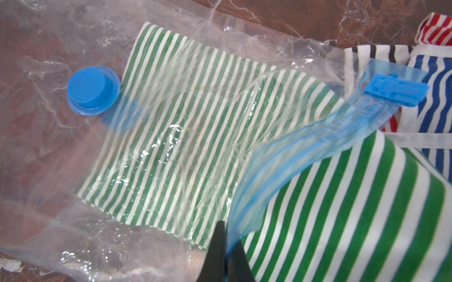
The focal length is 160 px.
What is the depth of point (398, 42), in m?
0.20
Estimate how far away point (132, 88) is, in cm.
17.3
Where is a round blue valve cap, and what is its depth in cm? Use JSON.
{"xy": [93, 84], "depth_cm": 14.7}
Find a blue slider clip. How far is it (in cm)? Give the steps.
Position in the image: (405, 92)
Endpoints: (392, 101), (399, 79)
Size in the image = √((399 − 392)² + (101 − 79)²) = 23 px
Real size ≈ 1.6 cm
Distance = focal length × real size ÷ size in the image = 160 × 1.6 ÷ 23 = 11.1 cm
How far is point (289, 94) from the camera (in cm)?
16.9
